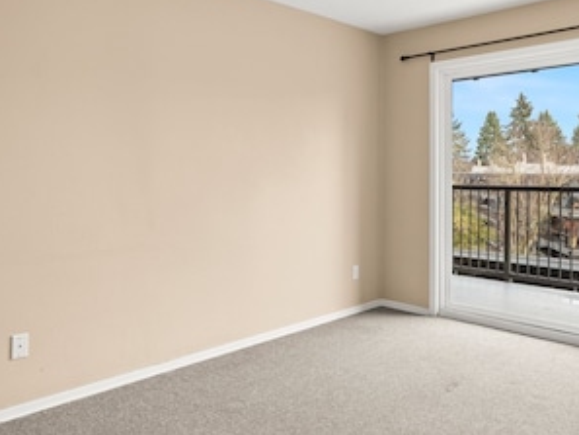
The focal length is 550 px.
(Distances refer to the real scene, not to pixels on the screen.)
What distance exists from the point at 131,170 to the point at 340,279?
6.68 feet

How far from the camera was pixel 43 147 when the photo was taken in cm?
291

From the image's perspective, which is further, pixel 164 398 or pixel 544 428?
pixel 164 398

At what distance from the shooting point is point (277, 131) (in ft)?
13.1

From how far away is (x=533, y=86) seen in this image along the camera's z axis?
4257 mm

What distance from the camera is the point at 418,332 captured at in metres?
4.12

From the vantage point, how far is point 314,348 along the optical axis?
3822 millimetres

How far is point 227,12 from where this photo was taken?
11.9 ft

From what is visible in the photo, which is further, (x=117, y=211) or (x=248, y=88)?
(x=248, y=88)

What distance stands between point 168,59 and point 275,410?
210cm

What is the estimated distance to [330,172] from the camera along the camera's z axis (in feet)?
14.5

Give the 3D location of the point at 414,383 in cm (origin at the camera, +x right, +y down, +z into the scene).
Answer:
(72, 93, 315)

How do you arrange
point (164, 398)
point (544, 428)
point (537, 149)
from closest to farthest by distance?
point (544, 428) < point (164, 398) < point (537, 149)

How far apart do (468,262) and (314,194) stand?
227cm

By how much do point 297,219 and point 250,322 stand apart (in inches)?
32.7

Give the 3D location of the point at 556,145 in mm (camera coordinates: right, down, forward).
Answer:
(2152, -586, 4243)

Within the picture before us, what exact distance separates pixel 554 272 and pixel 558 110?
1.69 metres

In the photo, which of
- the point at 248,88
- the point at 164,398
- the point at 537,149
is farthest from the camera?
the point at 537,149

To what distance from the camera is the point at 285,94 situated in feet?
13.2

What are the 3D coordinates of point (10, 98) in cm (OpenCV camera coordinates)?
(-135, -59, 278)

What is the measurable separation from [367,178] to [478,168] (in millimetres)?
1041

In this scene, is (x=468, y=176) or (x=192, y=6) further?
(x=468, y=176)

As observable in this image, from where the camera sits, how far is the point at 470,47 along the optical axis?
163 inches
